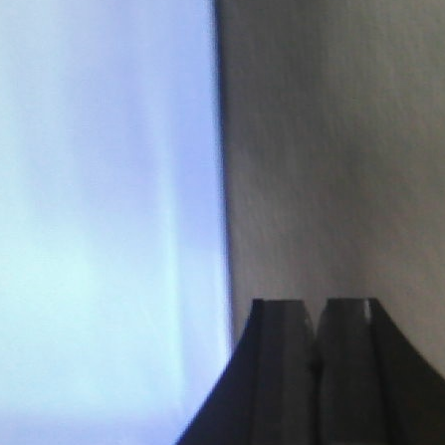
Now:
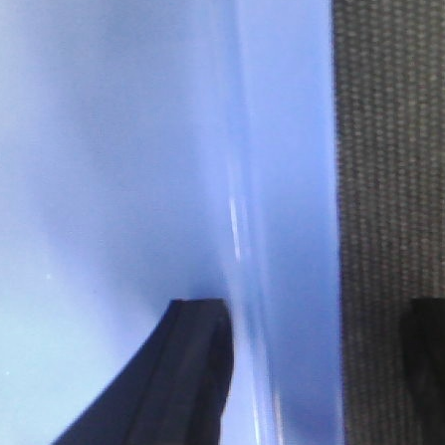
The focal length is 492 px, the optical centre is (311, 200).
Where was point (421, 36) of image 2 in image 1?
out of view
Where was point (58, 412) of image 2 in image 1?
[25, 209]
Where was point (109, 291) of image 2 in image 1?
[74, 107]
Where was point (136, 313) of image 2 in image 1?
[92, 125]
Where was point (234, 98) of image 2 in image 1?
out of view
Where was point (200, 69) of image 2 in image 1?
out of view
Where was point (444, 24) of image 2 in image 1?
out of view
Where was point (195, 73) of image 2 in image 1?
out of view
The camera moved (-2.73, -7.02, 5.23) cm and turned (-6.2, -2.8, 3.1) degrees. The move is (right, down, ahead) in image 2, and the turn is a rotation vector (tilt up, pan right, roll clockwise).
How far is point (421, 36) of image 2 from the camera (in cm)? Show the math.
In image 1: out of view, so can't triangulate
Depth ≈ 10.5 cm
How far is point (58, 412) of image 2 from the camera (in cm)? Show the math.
In image 1: (25, 209)
Lens distortion: small
Corrected for the turn = (25, 209) rotated by (6.2, 2.8, -3.1) degrees = (55, 171)
Disparity in y = 171 - 412 = -241 px
Pixels from centre = 171 - 200 = -29 px
Depth = (focal length · move down - pixels from centre · move ahead) / disparity = (492 · (-7.02) - (-29) · 5.23) / (-241) = (-3453.84 - (-151.67)) / (-241) = -3302.17 / (-241) = 13.7 cm
